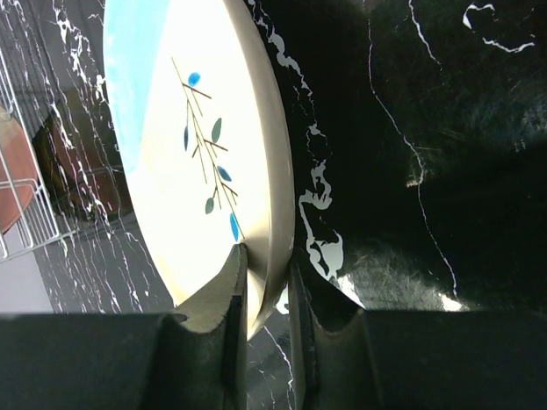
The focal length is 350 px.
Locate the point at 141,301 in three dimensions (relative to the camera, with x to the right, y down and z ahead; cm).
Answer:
(-13.4, 9.8, 34.8)

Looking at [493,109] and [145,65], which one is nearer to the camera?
[493,109]

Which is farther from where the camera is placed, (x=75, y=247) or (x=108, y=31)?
(x=75, y=247)

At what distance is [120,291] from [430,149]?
0.364 metres

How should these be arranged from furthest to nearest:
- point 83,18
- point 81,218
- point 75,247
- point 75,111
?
point 75,247 → point 81,218 → point 75,111 → point 83,18

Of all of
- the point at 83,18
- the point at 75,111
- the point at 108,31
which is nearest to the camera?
the point at 108,31

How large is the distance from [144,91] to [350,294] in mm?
178

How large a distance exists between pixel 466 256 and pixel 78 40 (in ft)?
1.160

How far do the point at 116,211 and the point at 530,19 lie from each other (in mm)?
336

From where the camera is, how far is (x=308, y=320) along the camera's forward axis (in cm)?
7.3

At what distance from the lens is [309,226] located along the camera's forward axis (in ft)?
0.568

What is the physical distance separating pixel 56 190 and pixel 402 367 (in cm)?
53.5

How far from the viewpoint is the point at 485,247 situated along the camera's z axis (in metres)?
0.120

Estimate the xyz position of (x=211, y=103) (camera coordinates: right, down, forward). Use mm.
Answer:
(-31, -51, 172)

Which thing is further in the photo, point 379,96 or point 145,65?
point 145,65

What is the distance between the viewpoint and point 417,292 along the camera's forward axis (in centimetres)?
14.1

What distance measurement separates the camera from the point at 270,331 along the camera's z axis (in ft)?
0.699

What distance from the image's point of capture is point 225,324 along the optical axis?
0.224 feet

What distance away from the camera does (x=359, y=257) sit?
6.16 inches

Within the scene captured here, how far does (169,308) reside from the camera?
305 mm

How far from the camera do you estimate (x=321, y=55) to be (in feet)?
0.482

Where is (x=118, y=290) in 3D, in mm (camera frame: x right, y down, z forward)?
(-176, 97, 388)

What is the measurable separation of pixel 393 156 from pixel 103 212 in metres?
0.325
